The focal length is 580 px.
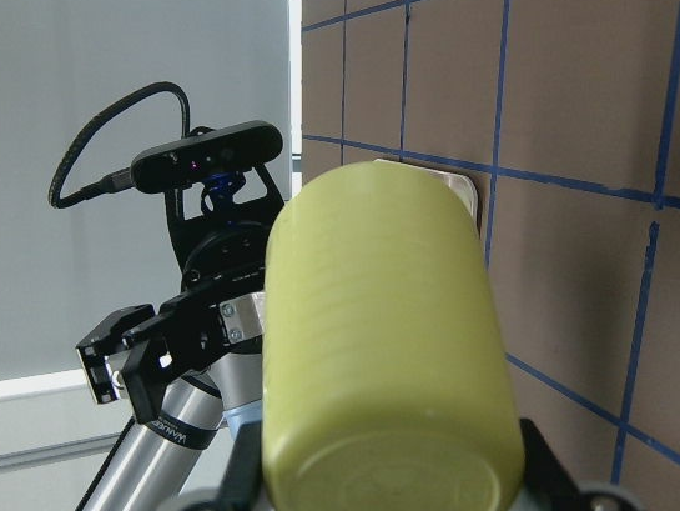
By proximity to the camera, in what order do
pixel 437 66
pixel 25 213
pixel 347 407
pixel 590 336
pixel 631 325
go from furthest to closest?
pixel 25 213
pixel 437 66
pixel 590 336
pixel 631 325
pixel 347 407

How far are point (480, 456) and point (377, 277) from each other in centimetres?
4.5

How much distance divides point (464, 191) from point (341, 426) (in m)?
0.718

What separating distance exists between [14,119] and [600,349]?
67.99 inches

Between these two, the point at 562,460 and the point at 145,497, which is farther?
the point at 562,460

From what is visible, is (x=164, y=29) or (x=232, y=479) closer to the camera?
(x=232, y=479)

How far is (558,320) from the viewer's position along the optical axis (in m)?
0.676

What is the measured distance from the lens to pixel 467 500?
128 mm

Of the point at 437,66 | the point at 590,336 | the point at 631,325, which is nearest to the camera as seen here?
the point at 631,325

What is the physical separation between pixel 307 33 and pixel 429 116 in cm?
54.8

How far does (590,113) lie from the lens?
0.607m

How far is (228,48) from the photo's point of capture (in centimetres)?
192.3

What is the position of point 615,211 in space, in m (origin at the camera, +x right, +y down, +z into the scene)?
(0.281, -0.045, 0.589)

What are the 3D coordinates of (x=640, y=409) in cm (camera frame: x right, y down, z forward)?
(30.3, 15.4, 58.5)

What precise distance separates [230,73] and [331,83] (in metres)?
0.860

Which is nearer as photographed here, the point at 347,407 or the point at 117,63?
the point at 347,407

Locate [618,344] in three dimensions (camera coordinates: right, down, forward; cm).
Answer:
(28.8, 9.2, 60.2)

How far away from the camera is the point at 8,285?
72.06 inches

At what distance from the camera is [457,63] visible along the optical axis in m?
0.804

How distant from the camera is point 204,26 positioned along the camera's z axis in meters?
1.872

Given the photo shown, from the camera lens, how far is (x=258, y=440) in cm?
14.4

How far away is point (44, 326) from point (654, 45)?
6.311 ft

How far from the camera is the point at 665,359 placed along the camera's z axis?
0.553 meters
